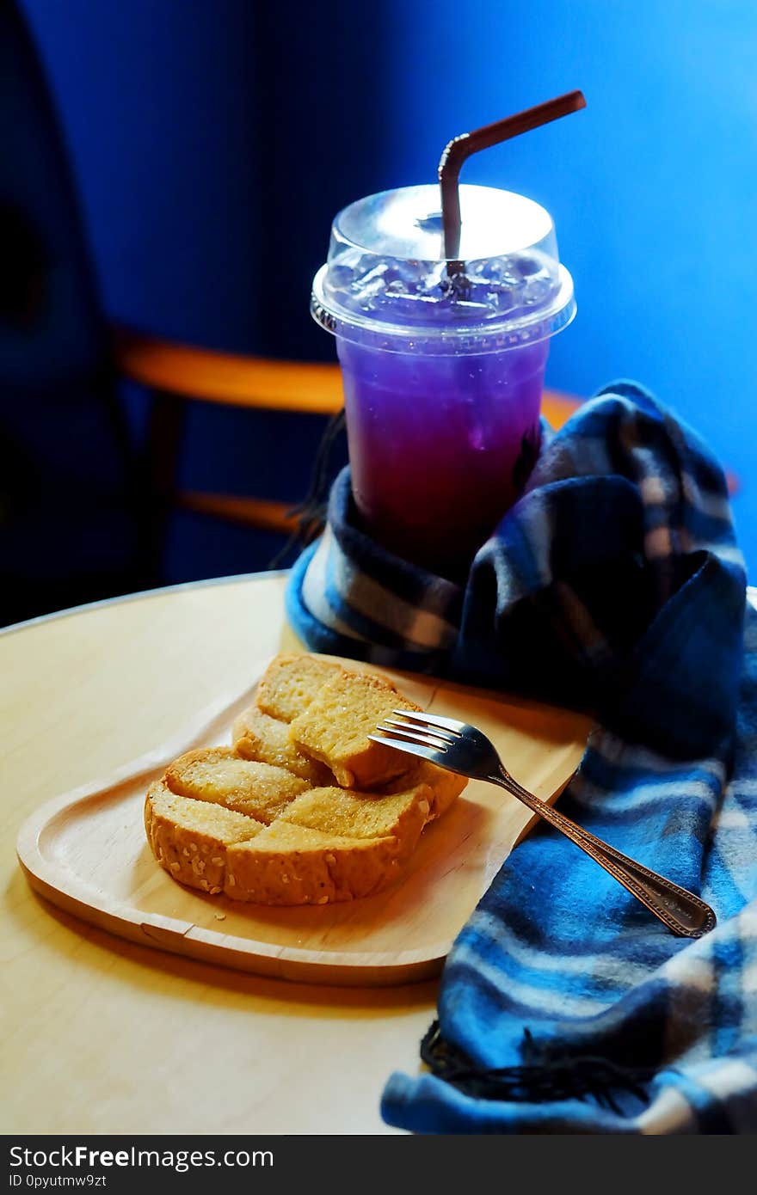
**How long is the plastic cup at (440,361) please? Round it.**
Roughly 15 centimetres.

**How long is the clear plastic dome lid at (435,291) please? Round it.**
Roughly 10 centimetres.

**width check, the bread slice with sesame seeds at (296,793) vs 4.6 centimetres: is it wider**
Yes.

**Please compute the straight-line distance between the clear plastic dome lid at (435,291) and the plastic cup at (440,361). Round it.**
Roughly 3 centimetres.

